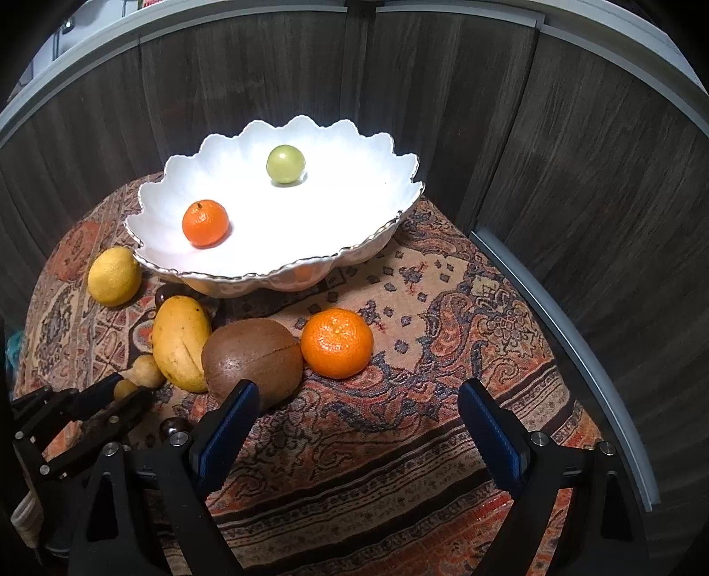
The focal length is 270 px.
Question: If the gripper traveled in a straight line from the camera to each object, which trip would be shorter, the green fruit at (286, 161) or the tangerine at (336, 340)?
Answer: the tangerine

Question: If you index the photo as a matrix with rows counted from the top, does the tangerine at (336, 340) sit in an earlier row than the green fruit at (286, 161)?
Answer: no

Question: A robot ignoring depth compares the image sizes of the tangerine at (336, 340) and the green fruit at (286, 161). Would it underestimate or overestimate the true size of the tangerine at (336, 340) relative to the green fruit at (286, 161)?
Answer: overestimate

